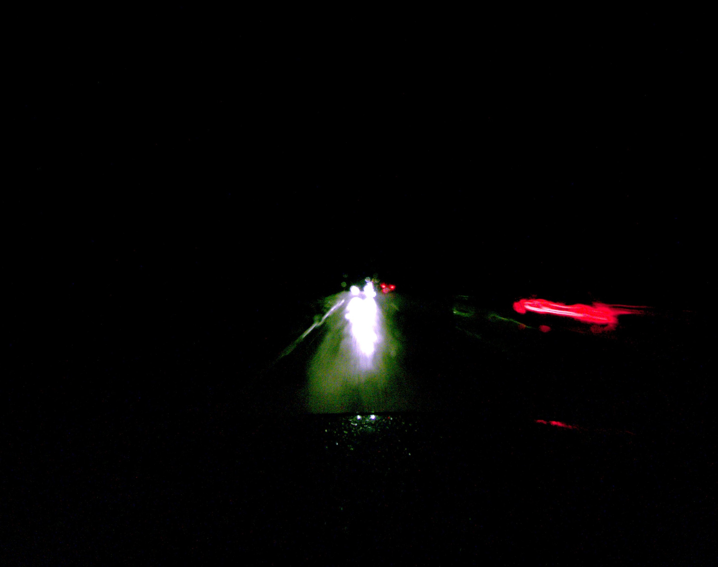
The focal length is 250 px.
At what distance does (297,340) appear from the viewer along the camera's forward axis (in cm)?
683

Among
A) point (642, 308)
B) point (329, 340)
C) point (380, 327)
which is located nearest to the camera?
point (642, 308)

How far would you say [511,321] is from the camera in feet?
16.7

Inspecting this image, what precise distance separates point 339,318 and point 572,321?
9264 mm

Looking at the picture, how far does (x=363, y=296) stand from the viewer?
28.5 meters

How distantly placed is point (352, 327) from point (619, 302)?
7412 millimetres

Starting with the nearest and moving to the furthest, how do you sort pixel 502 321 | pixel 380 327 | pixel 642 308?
pixel 642 308
pixel 502 321
pixel 380 327

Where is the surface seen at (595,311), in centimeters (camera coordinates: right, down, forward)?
(307, 33, 329)

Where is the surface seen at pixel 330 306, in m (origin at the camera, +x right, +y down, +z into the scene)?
(-1.87, 1.24, 15.80)

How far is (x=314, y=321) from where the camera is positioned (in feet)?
32.6

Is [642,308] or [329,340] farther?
[329,340]

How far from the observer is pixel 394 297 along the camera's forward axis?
2649 cm

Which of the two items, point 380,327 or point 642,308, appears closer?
point 642,308

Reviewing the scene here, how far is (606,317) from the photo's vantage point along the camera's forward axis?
10.6ft

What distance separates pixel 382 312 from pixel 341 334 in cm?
576

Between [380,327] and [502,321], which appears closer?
[502,321]

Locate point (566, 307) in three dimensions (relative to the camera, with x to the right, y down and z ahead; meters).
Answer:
(3.16, 0.32, 3.87)

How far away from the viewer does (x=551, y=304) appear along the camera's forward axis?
13.4 ft

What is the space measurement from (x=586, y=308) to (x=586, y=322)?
19 centimetres

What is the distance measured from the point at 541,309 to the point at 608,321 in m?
1.27

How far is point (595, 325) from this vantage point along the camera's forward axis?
10.8ft

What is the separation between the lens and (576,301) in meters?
3.80

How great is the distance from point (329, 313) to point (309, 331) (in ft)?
16.7
